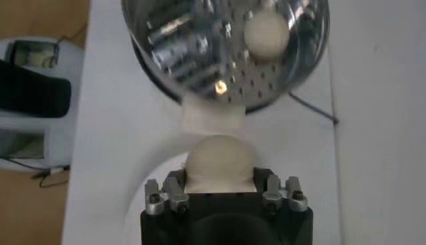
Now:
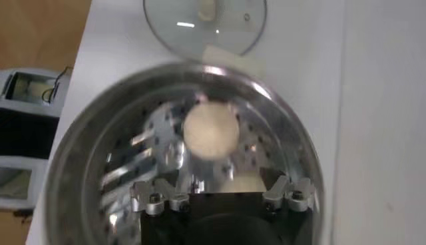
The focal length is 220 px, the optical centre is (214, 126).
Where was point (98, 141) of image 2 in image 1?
out of view
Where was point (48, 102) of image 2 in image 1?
[51, 67]
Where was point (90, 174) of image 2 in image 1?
[141, 18]
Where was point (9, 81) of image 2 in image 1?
[9, 50]
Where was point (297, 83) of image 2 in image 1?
out of view
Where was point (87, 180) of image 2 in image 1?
[139, 21]
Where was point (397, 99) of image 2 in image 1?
out of view
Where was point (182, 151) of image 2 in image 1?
[210, 3]
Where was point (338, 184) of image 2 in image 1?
[333, 65]
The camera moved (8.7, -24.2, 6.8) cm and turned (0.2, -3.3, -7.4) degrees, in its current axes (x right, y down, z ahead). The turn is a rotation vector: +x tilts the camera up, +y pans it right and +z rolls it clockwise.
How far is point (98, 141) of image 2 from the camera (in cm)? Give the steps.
In image 1: out of view, so can't triangulate
Estimated depth ≈ 28.4 cm
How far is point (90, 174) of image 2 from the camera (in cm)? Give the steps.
In image 1: (141, 18)
Lens distortion: small
Corrected for the turn = (141, 18) rotated by (-0.2, 3.3, 7.4) degrees = (169, 13)
Disparity in y = 13 − 174 = -161 px
Pixels from centre = 13 − 126 = -113 px
Depth = (focal length × move down − pixels from centre × move ahead) ÷ disparity = (220 × (-24.2) − (-113) × 6.8) ÷ (-161) = (-5324 − (-768.4)) ÷ (-161) = -4555.6 ÷ (-161) = 28.3 cm
